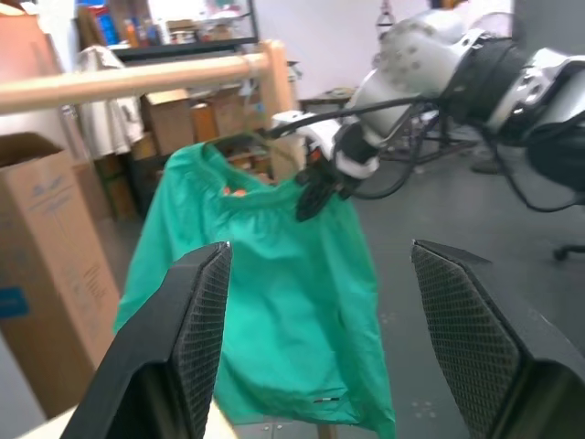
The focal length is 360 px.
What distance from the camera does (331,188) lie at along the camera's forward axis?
37.0 centimetres

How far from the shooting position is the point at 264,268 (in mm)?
435

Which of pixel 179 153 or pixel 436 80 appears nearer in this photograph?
pixel 436 80

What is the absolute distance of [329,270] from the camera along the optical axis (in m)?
0.423

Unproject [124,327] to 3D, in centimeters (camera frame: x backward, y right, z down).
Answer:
(-6.6, -3.1, 1.9)

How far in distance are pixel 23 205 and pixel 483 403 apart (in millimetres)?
1209

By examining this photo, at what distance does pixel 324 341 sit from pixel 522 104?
0.326 metres

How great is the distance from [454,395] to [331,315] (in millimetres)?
371

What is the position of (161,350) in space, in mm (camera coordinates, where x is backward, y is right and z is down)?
(-61, -22, 22)

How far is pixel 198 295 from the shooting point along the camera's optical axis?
74mm

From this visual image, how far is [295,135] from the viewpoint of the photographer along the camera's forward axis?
1.293ft

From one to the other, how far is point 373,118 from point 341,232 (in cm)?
14.3

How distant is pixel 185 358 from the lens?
0.065 meters

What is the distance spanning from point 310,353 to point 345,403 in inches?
3.05

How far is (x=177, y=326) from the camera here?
65 mm

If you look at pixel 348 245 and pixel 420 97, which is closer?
pixel 420 97

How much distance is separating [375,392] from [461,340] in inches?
15.43

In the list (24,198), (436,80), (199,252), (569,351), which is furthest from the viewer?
(24,198)

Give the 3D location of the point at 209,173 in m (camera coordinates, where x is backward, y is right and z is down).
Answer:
(-0.437, -0.101, -0.060)

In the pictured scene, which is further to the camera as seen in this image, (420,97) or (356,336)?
(356,336)

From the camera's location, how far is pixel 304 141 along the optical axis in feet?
1.185

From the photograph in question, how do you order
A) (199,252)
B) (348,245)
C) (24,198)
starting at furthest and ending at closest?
(24,198)
(348,245)
(199,252)

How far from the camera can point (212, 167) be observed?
0.441 metres
